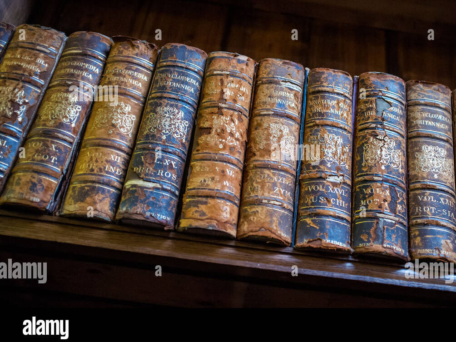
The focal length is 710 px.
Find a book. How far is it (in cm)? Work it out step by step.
Pixel: (379, 167)
Opposite edges: (379, 74), (379, 254)
Apparent size = 254 − 74 = 180 px
Actual size ≈ 28.0 cm
Distance from the camera = focal length × actual size / apparent size = 710 × 28.0 / 180 = 110.4 cm
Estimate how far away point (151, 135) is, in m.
1.066
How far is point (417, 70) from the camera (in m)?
1.393
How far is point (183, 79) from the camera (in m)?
1.113
